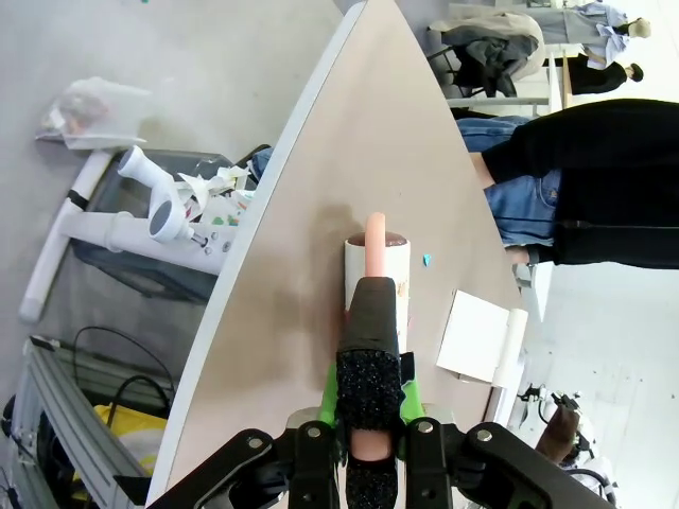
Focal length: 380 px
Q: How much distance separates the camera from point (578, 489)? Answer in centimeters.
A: 6.5 centimeters
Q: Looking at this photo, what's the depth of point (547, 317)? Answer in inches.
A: 142.8 inches
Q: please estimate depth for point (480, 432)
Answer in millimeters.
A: 95 millimeters
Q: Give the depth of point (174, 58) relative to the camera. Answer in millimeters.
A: 910 millimeters
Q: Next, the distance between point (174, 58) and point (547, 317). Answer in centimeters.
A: 398.3 centimeters
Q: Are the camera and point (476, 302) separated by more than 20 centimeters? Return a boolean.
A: true
